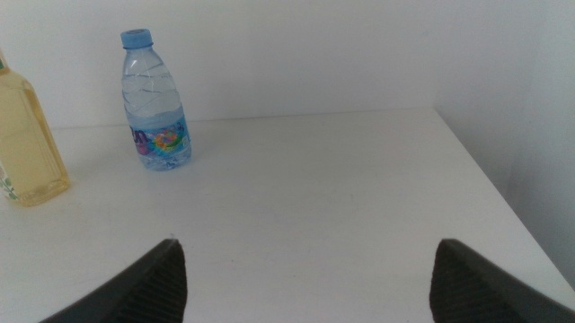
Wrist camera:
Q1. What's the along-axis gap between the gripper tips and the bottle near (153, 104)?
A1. Looks like 0.368 m.

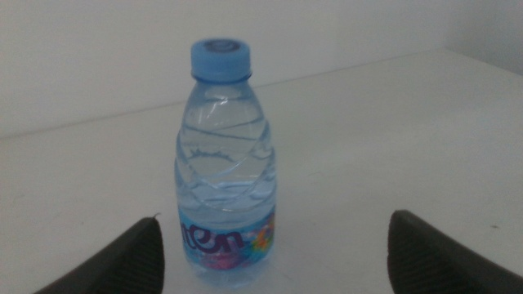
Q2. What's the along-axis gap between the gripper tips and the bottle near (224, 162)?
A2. Looks like 0.084 m.

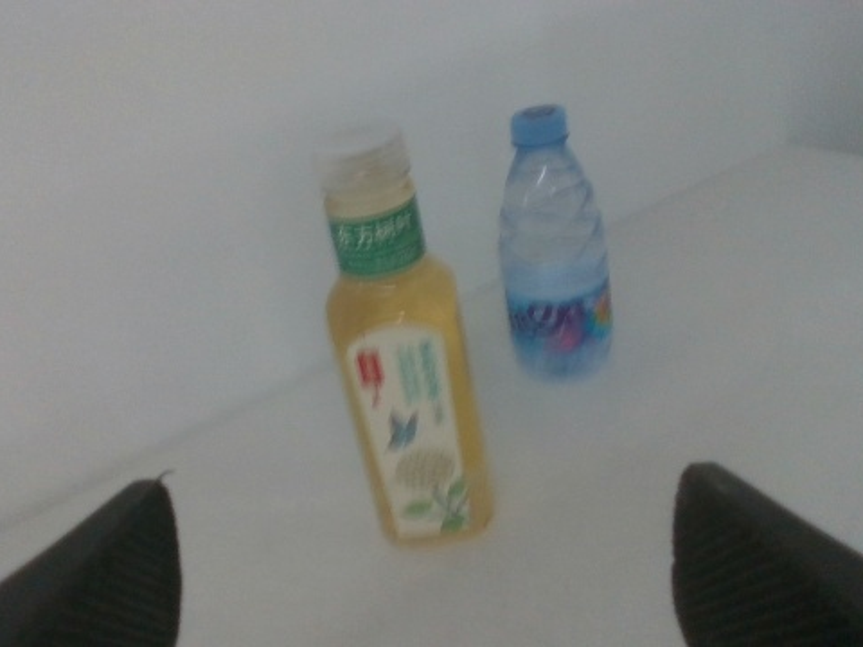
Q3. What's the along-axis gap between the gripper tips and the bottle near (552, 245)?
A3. Looks like 0.353 m.

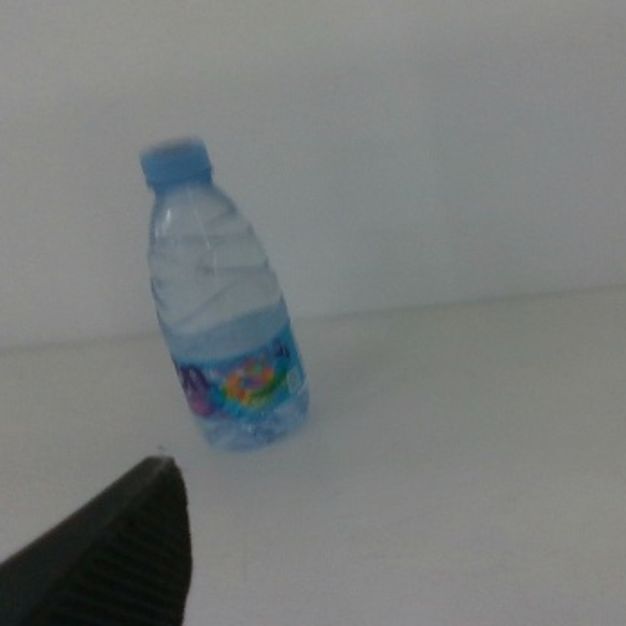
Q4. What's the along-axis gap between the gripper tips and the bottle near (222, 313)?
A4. Looks like 0.286 m.

